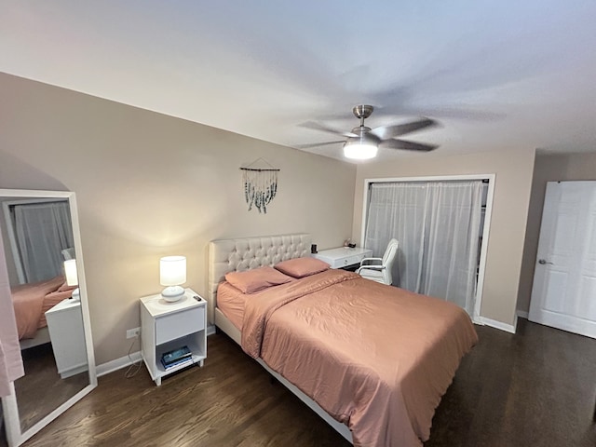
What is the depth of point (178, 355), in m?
2.375
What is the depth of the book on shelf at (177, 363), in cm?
232.8
